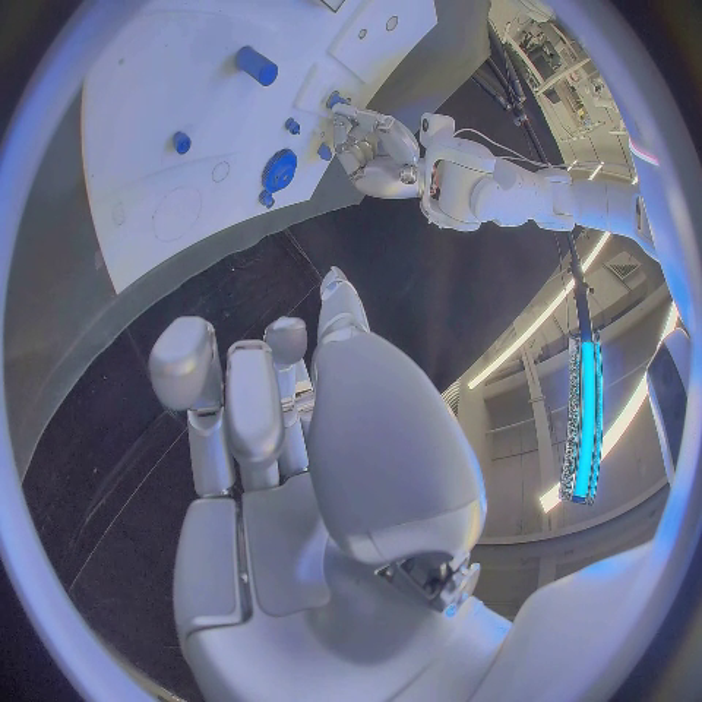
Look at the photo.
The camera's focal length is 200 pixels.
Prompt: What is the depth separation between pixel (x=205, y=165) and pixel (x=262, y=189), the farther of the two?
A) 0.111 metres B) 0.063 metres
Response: A

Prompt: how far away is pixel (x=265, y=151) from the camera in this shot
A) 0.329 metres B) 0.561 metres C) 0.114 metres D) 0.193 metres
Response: D

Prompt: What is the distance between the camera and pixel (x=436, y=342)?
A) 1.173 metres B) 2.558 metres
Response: A

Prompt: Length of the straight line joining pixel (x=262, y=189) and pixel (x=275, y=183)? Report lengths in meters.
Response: 0.028 metres.

